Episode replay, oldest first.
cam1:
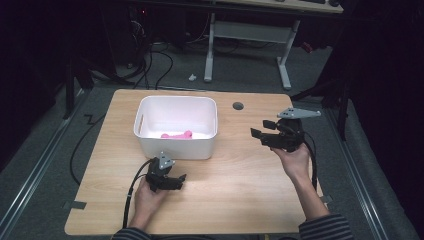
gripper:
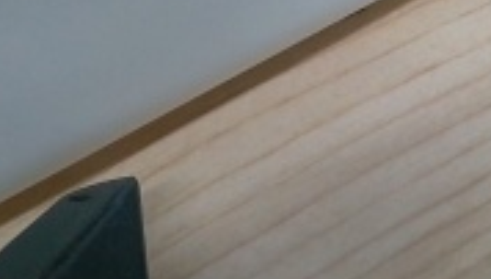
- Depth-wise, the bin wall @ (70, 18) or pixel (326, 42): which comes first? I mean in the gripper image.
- The bin wall @ (70, 18)
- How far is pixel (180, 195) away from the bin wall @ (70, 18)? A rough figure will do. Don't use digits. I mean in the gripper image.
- Four centimetres
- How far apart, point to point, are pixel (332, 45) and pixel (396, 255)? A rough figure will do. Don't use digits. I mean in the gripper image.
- Five centimetres
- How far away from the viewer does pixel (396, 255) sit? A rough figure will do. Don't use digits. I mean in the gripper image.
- Eleven centimetres
